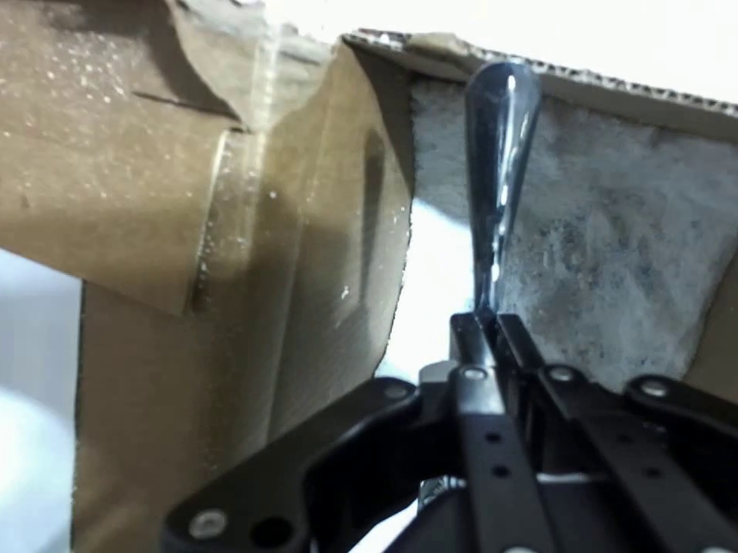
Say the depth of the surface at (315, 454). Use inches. 3.9 in from the camera.
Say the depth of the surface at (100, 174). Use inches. 5.8 in from the camera.
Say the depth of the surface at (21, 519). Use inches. 7.5 in from the camera.
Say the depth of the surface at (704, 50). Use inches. 13.2 in from the camera.
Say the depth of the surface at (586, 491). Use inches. 3.6 in from the camera.
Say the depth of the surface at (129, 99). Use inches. 5.5 in from the camera.
